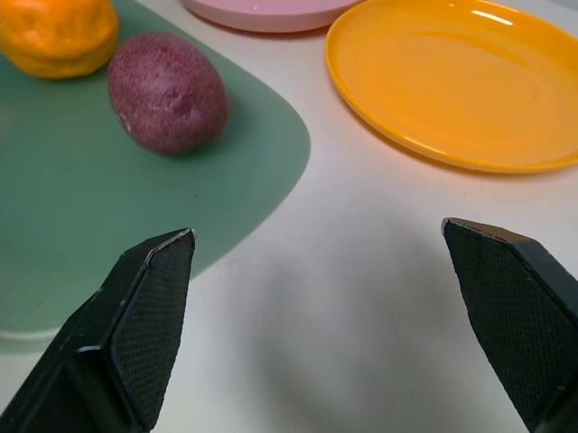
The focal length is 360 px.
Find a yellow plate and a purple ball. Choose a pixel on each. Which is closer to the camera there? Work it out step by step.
Yellow plate: at (451, 85), depth ≈ 26.0 cm
Purple ball: at (167, 90), depth ≈ 16.5 cm
Comparison: 16.5 < 26.0
Closer: purple ball
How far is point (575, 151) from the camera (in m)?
0.219
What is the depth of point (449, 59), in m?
0.277
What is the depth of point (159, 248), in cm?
7.7
